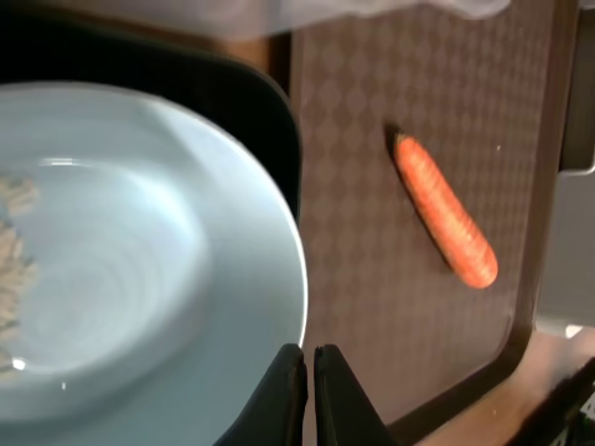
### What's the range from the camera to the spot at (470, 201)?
Along the camera's viewing axis, the spot at (470, 201) is 28.1 centimetres out.

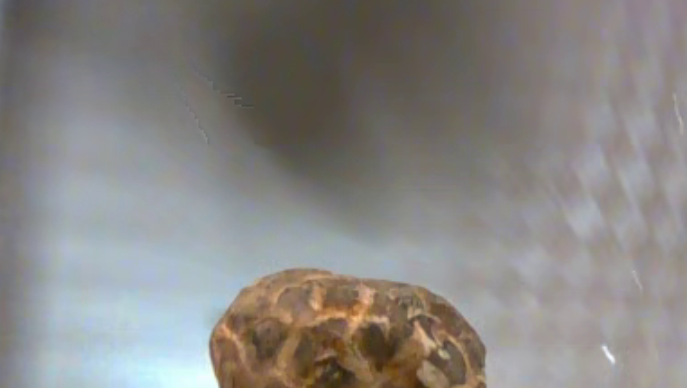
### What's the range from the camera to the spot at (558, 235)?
Along the camera's viewing axis, the spot at (558, 235) is 20.5 centimetres out.

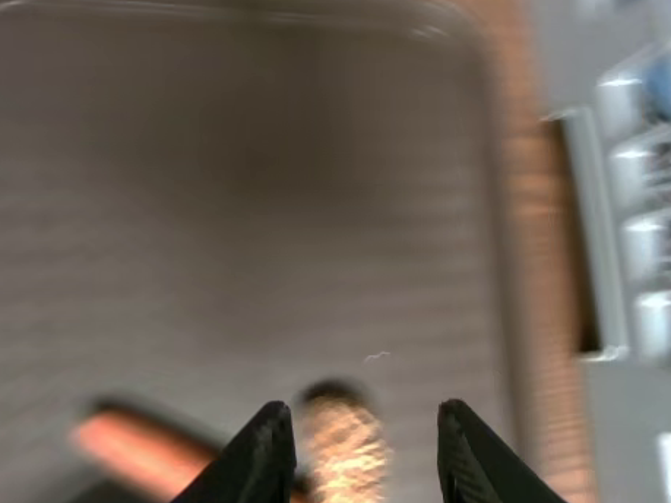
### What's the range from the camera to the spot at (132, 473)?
Along the camera's viewing axis, the spot at (132, 473) is 22.6 centimetres out.

